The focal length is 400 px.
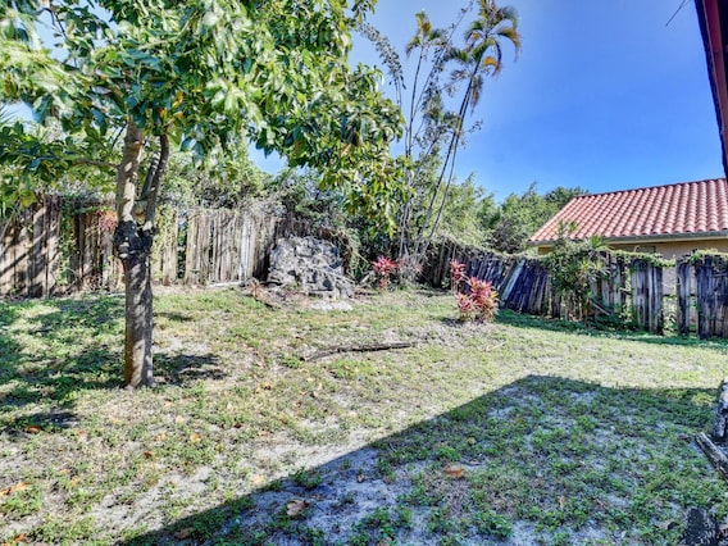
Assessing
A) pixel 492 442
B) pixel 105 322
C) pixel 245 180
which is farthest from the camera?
pixel 245 180

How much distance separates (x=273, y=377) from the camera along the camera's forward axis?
4.06 meters

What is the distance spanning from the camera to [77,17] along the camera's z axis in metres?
2.73

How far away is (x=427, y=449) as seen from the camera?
2786 mm

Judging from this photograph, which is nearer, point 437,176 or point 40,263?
point 40,263

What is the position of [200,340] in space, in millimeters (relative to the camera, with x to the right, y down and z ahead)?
(-2027, 833, 4867)

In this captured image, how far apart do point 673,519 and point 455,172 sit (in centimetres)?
1050

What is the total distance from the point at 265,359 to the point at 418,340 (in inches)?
86.7

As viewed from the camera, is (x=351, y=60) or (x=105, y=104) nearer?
(x=105, y=104)

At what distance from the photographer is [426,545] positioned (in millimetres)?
1858

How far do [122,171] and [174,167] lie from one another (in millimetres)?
4684

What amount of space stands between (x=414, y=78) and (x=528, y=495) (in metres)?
10.3

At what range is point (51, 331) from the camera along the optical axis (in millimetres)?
4668

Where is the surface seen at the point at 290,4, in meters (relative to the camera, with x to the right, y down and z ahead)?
(-0.65, -2.35, 3.45)

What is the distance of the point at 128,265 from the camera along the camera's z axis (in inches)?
134

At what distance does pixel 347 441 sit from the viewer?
2.91 meters

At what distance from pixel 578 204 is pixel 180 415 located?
14464 mm

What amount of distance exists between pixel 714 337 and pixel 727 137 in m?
5.89

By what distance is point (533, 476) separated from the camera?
2.47m

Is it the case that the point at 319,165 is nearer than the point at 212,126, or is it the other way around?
the point at 212,126

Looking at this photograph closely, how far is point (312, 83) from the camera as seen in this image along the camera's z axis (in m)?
2.86

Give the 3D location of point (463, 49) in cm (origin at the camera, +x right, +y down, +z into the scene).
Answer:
(238, -538, 955)

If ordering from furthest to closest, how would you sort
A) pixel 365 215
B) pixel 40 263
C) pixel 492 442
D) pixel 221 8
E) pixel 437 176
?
1. pixel 437 176
2. pixel 40 263
3. pixel 365 215
4. pixel 492 442
5. pixel 221 8
